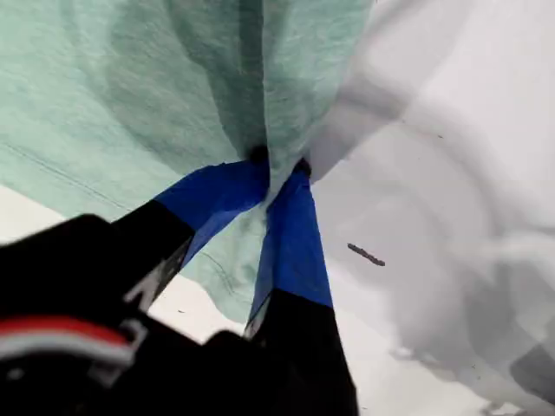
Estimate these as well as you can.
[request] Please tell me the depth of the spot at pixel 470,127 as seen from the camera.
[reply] 0.13m
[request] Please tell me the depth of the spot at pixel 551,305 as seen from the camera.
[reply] 0.17m
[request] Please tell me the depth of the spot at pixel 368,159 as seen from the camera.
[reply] 0.15m
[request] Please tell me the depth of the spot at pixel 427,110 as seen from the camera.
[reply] 0.13m
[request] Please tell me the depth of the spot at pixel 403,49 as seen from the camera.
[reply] 0.12m
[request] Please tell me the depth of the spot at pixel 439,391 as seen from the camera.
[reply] 0.23m
